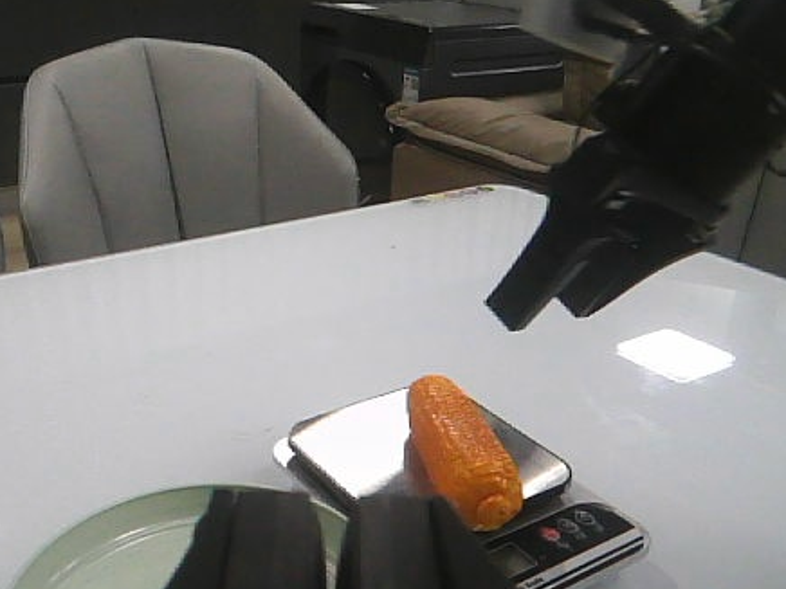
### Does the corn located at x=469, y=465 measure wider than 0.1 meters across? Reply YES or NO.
NO

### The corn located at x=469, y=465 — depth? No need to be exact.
Estimated at 0.47 meters.

